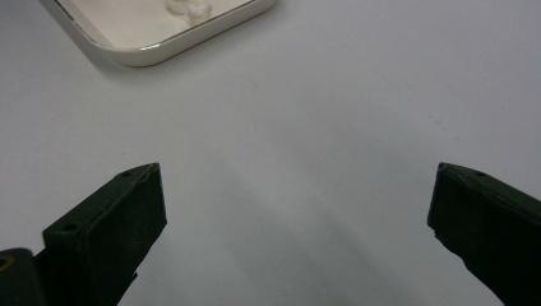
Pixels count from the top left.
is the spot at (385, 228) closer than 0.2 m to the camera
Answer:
yep
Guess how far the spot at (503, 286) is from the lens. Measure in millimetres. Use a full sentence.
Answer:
The distance between the lens and the spot at (503, 286) is 66 mm.
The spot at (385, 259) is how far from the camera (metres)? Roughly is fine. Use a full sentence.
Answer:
Seen from the camera, the spot at (385, 259) lies at a depth of 0.13 m.
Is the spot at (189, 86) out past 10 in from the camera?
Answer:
nope
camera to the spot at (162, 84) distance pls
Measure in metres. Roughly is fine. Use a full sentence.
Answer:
The depth of the spot at (162, 84) is 0.17 m.
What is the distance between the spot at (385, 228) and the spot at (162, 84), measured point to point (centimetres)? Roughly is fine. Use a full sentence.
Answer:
Going straight from the spot at (385, 228) to the spot at (162, 84) covers 15 cm.
